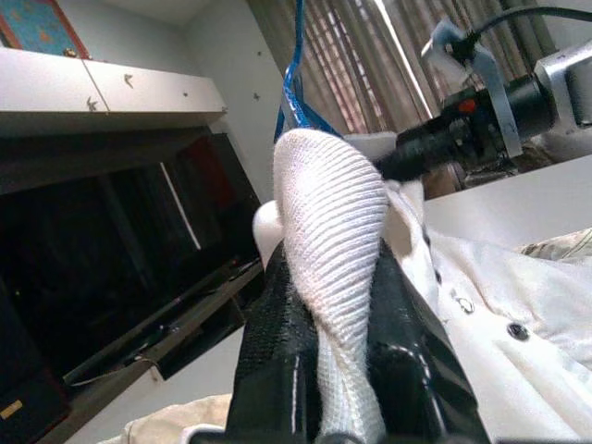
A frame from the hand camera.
distance from camera to point <367, 283>: 6.1 centimeters
spatial distance point <321, 208> to point <573, 62>: 28.7 centimeters
spatial distance point <367, 283> to point <560, 252>: 43.2 centimeters
direct distance point <347, 348>–point <573, 337>: 20.1 centimeters
point <321, 208> vs point <573, 337> closest: point <321, 208>
point <560, 252> rearward offset from point <573, 62>: 14.1 centimeters
camera depth of point <347, 348>: 5.7 centimeters
